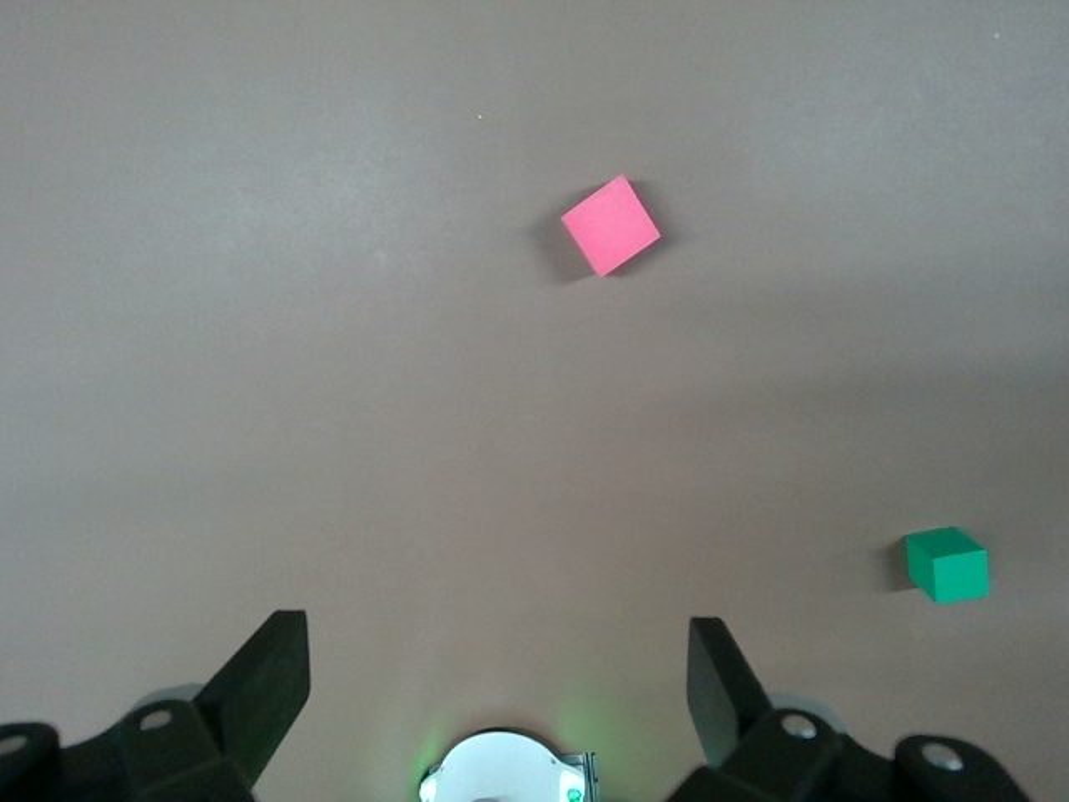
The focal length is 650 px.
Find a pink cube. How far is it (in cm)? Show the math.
Location: (610, 226)
Opposite edges: (580, 247), (642, 205)
Span in the image = sqrt((642 - 580)^2 + (247 - 205)^2) = 75 px
Physical span ≈ 6.0 cm
Depth = focal length * physical span / span in the image = 650 * 6.0 / 75 = 52.0 cm
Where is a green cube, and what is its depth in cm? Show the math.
Location: (947, 560)
Opposite edges: (943, 528), (953, 601)
Span in the image = sqrt((953 - 943)^2 + (601 - 528)^2) = 74 px
Physical span ≈ 6.9 cm
Depth = focal length * physical span / span in the image = 650 * 6.9 / 74 = 60.6 cm
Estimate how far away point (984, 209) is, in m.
0.566
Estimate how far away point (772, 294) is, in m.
0.591
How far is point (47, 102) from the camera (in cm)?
56.8
